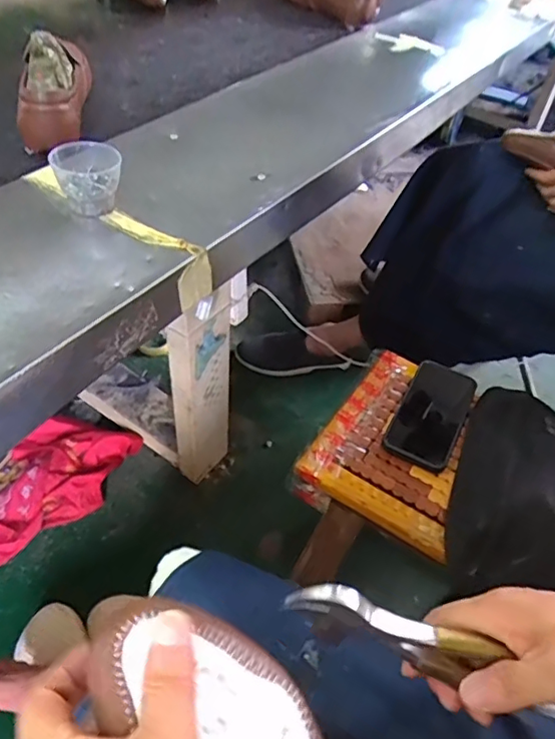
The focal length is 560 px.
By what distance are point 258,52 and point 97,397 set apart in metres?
0.725

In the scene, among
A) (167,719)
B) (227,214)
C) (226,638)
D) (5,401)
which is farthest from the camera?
(227,214)

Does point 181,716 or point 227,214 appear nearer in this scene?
point 181,716

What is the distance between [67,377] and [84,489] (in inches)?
27.47

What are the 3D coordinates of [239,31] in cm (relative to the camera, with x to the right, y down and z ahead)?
(-6.9, -62.3, 103.5)

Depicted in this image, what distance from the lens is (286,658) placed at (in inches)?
16.83

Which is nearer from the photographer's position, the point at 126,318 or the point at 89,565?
the point at 126,318

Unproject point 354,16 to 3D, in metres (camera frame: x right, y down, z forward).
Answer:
(0.152, -0.702, 1.116)

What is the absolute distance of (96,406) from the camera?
1180 millimetres

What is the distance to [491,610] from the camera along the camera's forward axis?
346mm

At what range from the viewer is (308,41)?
1086 mm

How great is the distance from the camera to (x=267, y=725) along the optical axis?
0.285 meters

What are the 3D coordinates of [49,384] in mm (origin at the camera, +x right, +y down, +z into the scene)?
(-174, 11, 428)

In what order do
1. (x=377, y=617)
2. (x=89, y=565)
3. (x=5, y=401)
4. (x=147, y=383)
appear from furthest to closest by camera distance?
(x=147, y=383), (x=89, y=565), (x=5, y=401), (x=377, y=617)

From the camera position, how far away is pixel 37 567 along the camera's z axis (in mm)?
1024

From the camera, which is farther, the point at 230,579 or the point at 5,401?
the point at 230,579

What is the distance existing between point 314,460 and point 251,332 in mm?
807

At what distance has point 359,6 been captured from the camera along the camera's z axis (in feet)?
3.583

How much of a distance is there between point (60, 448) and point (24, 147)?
62.3 cm

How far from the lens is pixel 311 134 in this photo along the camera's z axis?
84.1cm

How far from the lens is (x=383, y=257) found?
113.6 centimetres

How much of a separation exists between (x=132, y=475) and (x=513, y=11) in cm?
133.2

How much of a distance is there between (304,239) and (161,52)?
0.680 metres
